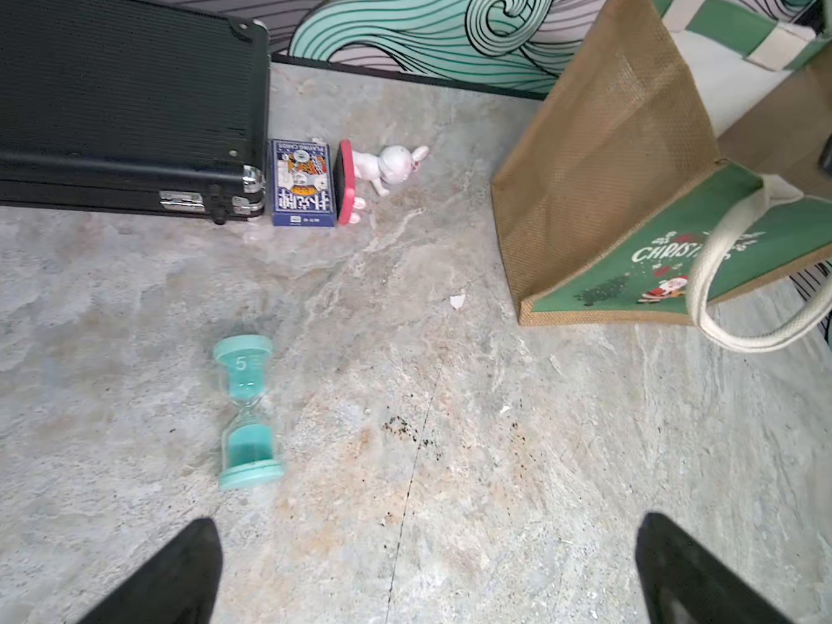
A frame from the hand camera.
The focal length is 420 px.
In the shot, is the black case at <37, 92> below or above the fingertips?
In the shot, the black case at <37, 92> is above the fingertips.
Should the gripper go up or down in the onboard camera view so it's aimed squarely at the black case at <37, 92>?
Up, toward the black case at <37, 92>.
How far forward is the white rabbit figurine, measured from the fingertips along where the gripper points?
Roughly 15.2 in ahead of the tips.
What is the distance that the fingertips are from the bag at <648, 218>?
11.2 in from the fingertips.
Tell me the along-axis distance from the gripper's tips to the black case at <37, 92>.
11.7 in or so.
